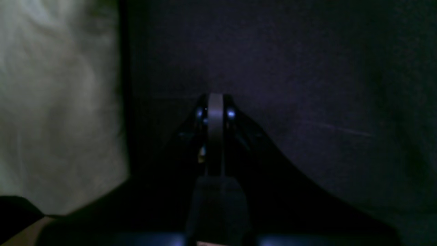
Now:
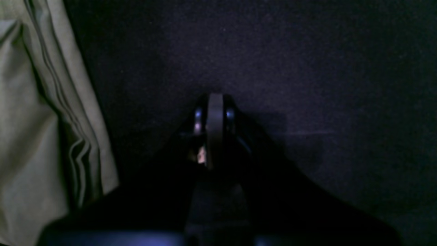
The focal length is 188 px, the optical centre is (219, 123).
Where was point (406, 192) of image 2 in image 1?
[414, 200]
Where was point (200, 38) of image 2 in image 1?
[289, 30]
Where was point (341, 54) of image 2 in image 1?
[397, 74]
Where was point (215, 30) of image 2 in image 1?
[303, 27]
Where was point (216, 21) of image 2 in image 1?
[307, 20]
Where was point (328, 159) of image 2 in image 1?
[362, 157]
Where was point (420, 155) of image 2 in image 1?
[433, 171]
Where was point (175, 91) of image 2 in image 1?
[254, 69]
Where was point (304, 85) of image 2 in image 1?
[360, 92]
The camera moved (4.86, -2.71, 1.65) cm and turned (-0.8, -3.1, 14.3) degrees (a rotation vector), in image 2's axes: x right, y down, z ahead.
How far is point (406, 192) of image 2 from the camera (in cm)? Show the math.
Same point in image 1: (414, 200)
Lens distortion: too large to triangulate
Estimated depth ≈ 11.7 cm
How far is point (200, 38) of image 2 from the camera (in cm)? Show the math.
Same point in image 1: (289, 30)
Lens distortion: small
With the camera's turn undone = (289, 30) rotated by (0.8, 3.1, -14.3) degrees = (275, 9)
Shift in x = 275 − 200 = 75 px
Pixels from centre = 275 − 219 = 56 px
Depth = (focal length × move right − pixels from centre × move ahead) ÷ shift = (188 × 4.86 − 56 × 1.65) ÷ 75 = (913.68 − 92.4) ÷ 75 = 821.28 ÷ 75 = 11.0 cm
